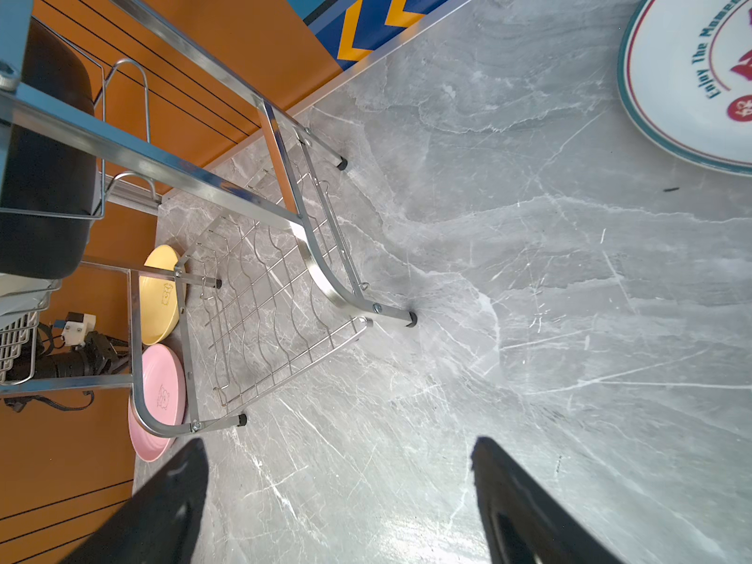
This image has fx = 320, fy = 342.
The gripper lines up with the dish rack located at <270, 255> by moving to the left.
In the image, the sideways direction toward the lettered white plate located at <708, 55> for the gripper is right.
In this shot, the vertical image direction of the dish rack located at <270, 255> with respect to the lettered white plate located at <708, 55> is down.
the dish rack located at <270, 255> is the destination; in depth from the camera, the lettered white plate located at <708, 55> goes farther
